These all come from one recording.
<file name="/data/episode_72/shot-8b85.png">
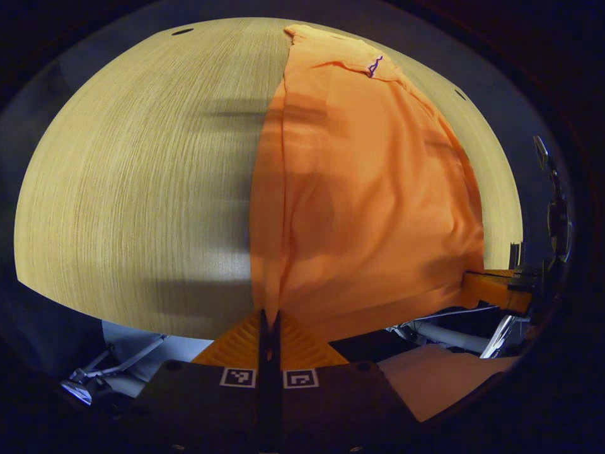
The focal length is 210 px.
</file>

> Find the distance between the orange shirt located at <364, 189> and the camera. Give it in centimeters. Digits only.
17.3
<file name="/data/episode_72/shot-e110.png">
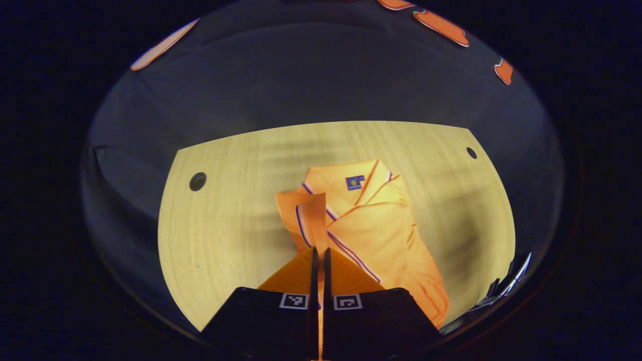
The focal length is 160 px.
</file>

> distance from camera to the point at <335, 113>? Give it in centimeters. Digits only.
38.5
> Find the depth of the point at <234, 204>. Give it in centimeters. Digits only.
30.7
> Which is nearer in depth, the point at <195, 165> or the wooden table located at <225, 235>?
wooden table located at <225, 235>
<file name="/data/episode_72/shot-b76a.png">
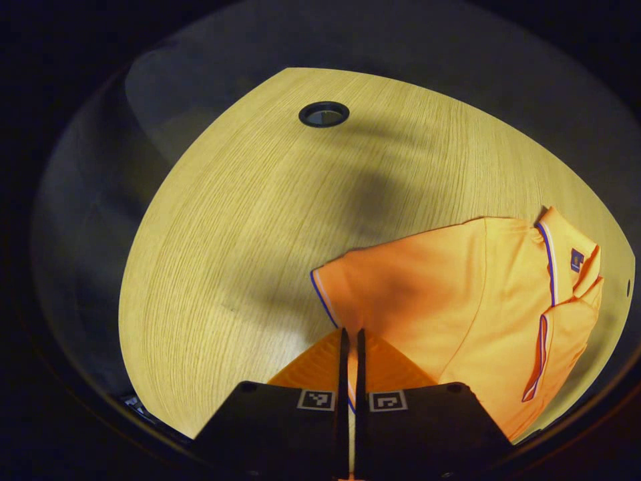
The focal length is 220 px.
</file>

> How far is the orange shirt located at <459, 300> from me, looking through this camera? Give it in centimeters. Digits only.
14.3
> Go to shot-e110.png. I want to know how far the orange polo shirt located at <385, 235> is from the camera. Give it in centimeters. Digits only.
25.7
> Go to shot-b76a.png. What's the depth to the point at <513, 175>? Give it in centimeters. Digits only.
16.7
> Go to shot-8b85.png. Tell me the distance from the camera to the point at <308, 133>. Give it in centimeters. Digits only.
16.8
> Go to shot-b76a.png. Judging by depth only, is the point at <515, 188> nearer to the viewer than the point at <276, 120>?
yes
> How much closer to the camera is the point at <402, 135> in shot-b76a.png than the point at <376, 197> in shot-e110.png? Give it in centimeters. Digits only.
9.4
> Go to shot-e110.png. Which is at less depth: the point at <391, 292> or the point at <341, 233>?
point at <391, 292>
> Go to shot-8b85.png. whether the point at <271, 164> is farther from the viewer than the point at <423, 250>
no
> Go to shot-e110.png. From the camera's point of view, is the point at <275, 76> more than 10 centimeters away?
yes
